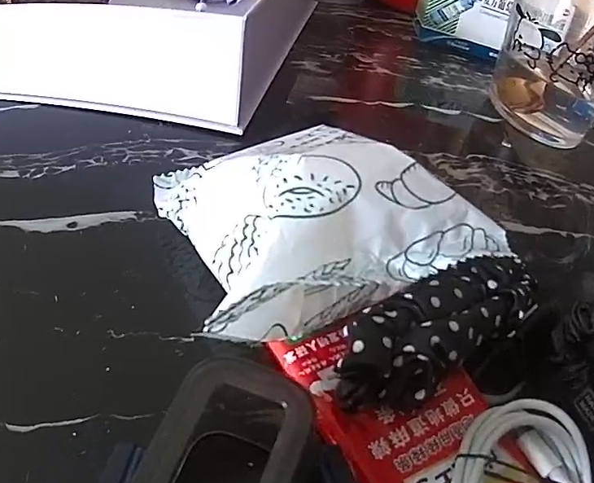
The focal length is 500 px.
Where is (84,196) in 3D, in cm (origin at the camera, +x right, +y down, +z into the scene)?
(-8.9, -2.1, 19.9)

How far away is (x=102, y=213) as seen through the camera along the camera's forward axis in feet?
0.636

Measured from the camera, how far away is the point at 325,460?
0.104m

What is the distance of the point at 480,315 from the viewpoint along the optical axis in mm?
146

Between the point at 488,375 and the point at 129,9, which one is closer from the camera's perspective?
the point at 488,375

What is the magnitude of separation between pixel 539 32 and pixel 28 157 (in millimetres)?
290

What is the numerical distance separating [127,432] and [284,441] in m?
0.066

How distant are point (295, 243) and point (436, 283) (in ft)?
0.173

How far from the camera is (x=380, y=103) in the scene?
290mm

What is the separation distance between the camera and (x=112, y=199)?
20.0cm

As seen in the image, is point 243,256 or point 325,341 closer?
point 243,256

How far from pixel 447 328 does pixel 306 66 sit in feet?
0.738

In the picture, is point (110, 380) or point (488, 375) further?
point (488, 375)

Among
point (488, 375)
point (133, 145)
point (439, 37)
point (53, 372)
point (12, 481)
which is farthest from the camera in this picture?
point (439, 37)

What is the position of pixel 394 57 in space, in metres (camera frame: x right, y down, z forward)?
(0.074, -0.136, 0.348)

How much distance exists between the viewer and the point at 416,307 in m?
0.140

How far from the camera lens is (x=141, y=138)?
9.15 inches

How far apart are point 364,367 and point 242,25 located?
152 mm

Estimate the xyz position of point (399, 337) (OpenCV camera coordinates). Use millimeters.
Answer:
(28, 25, 133)

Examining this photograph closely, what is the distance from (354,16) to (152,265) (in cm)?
31.7

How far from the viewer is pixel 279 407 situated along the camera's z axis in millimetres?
97

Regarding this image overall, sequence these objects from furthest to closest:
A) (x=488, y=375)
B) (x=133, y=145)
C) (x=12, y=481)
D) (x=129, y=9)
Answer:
(x=133, y=145) > (x=129, y=9) > (x=488, y=375) > (x=12, y=481)

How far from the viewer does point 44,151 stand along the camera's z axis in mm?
218
